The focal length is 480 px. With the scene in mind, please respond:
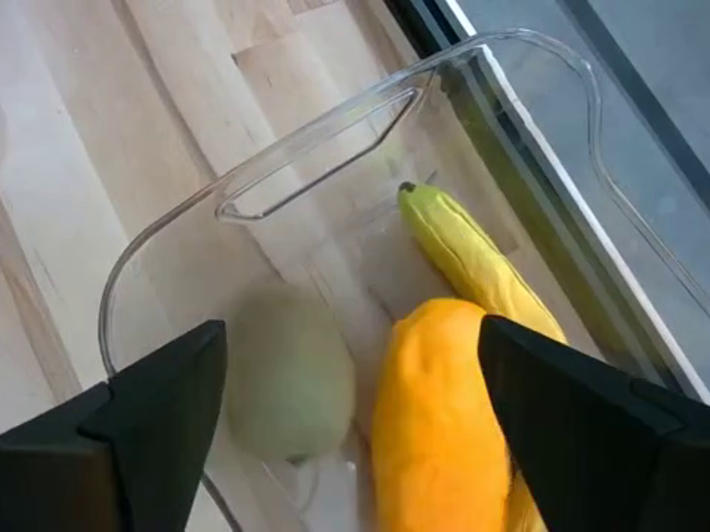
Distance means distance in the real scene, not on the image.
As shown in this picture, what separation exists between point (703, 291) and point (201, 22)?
0.984 ft

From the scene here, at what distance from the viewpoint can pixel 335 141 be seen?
25.2 centimetres

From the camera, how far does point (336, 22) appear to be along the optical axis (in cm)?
26.9

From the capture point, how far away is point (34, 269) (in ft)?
0.68

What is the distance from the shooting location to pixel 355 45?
10.58 inches

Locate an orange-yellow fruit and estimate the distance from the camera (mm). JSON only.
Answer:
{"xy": [440, 399], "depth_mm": 181}

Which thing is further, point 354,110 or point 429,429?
point 354,110

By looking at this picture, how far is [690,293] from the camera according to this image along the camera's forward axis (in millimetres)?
257

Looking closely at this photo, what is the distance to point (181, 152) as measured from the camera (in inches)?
9.23

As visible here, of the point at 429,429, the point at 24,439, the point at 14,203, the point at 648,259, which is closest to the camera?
the point at 24,439

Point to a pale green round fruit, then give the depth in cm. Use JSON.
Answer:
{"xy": [293, 387], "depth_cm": 21.9}

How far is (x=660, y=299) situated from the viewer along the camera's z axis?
251 mm

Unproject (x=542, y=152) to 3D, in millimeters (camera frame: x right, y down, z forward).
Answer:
(96, -58, 254)

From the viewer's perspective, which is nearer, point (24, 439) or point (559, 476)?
point (24, 439)

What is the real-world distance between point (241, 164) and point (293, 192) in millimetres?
30

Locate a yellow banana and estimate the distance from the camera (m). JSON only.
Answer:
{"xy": [469, 251], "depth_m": 0.213}

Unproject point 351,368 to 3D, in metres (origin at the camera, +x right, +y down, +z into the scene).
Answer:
(-0.002, 0.048, 0.226)

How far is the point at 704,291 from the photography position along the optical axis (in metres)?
0.26

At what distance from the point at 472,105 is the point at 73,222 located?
0.21m

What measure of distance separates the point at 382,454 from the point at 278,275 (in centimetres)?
9.5
